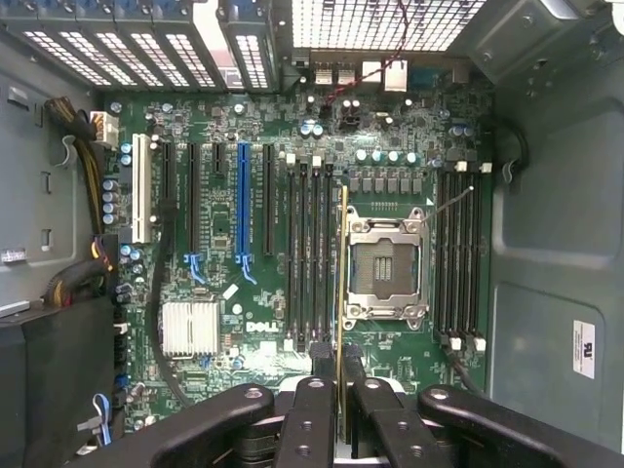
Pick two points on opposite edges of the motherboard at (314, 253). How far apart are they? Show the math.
Physical span ≈ 30.3 cm
Edges: (120, 262), (488, 246)
Span in pixels = √((488 − 120)² + (262 − 246)²) = 368 px
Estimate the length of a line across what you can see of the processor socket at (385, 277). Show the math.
Physical span ≈ 8.4 cm
Edges: (385, 319), (387, 218)
Span in pixels = √((387 − 385)² + (319 − 218)²) = 101 px
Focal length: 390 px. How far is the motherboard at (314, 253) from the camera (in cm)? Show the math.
Distance from the camera = focal length × physical span / span in pixels = 390 × 30.3 / 368 = 32.1 cm
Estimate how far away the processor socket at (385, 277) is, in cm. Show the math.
Distance from the camera = focal length × physical span / span in pixels = 390 × 8.4 / 101 = 32.4 cm
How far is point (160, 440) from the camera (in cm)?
8.0
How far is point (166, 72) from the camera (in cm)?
27.4
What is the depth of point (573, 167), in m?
0.231
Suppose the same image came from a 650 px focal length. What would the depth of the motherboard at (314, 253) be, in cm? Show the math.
Distance from the camera = focal length × physical span / span in pixels = 650 × 30.3 / 368 = 53.5 cm
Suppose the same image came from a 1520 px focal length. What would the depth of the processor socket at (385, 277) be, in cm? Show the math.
Distance from the camera = focal length × physical span / span in pixels = 1520 × 8.4 / 101 = 126.4 cm
